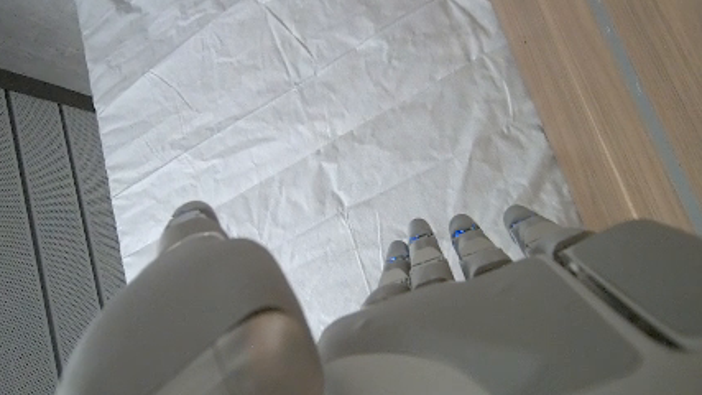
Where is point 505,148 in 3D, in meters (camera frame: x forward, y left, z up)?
(0.566, -0.234, 0.068)

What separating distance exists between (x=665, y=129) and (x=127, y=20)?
3.183 feet

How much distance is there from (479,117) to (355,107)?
0.659 ft

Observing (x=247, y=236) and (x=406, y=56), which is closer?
(x=406, y=56)

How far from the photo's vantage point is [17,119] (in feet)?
4.36

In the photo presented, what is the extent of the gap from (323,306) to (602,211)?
41.3 centimetres

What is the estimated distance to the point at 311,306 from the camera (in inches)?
24.27

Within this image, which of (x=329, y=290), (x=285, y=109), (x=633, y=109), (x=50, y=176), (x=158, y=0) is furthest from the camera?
(x=50, y=176)

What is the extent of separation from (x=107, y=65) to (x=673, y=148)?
99.4 cm

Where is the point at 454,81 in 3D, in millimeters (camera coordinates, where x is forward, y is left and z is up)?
(592, -165, 172)

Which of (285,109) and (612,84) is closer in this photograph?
(612,84)

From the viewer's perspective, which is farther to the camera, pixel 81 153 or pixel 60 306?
pixel 81 153

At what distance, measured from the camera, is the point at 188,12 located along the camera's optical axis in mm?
744

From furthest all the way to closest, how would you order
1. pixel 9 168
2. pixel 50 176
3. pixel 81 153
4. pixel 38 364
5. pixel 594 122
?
pixel 81 153, pixel 50 176, pixel 9 168, pixel 38 364, pixel 594 122

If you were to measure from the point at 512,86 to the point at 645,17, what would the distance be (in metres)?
0.32

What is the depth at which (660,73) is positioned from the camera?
0.858 feet

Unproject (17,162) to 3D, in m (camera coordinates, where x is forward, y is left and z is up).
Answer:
(1.282, 1.226, 0.119)

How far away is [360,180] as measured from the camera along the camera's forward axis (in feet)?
2.03

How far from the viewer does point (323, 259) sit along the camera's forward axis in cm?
62.1

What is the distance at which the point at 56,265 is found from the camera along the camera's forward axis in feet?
4.26

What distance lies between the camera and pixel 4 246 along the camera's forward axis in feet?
3.81

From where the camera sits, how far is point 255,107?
2.242 ft

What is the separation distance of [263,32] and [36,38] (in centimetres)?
115.8
